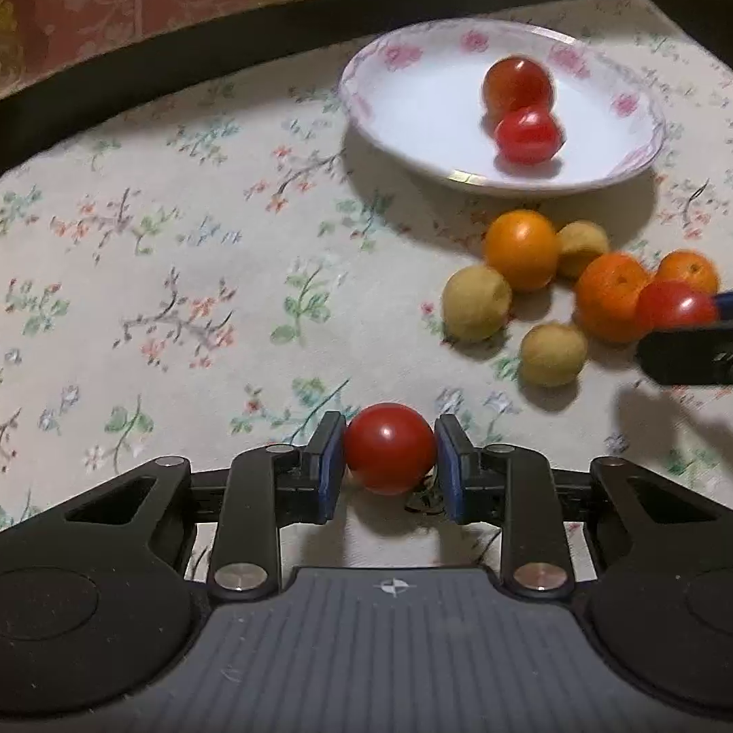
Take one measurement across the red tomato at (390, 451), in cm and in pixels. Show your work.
Physical size ≈ 2.8 cm
Edge pixels: (390, 402), (390, 495)
Size in the image = 495 − 402 = 93 px
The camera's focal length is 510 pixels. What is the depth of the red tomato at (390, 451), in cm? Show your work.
Depth = focal length × physical size ÷ size in the image = 510 × 2.8 ÷ 93 = 15.4 cm
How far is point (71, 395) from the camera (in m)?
0.182
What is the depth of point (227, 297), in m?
0.215
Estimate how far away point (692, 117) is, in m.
0.307
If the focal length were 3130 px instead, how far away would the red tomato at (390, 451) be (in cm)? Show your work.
Depth = focal length × physical size ÷ size in the image = 3130 × 2.8 ÷ 93 = 94.2 cm
